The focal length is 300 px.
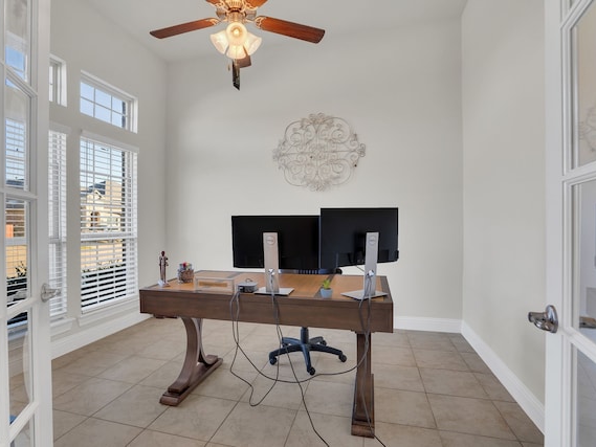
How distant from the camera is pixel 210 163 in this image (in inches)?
154

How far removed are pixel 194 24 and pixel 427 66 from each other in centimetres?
250

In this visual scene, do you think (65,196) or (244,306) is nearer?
(244,306)

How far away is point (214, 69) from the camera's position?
3.90 m

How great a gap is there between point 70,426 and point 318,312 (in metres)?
1.61

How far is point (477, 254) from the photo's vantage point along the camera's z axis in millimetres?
2830

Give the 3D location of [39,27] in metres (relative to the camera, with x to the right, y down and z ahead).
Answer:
(-0.87, -0.66, 0.99)

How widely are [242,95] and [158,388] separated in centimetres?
327

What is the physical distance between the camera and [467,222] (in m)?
3.09

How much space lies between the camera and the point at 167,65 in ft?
13.2

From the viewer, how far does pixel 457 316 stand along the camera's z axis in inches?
129

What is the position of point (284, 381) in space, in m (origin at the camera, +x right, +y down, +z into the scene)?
(-0.11, 1.19, 2.27)

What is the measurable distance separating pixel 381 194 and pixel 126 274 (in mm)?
3093

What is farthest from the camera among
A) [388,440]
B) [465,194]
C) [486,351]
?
[465,194]

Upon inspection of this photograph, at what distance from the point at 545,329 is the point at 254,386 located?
6.21 feet

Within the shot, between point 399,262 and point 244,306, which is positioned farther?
point 399,262

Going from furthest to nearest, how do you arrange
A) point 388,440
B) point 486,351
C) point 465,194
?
1. point 465,194
2. point 486,351
3. point 388,440

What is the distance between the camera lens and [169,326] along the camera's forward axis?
11.4 feet

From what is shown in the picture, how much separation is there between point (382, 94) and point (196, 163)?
2.46 m

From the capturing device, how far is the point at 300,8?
306 centimetres

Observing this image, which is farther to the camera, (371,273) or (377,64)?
(377,64)

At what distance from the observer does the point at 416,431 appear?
173 cm

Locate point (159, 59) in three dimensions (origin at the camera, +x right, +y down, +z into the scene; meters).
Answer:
(-1.82, -2.16, 3.91)
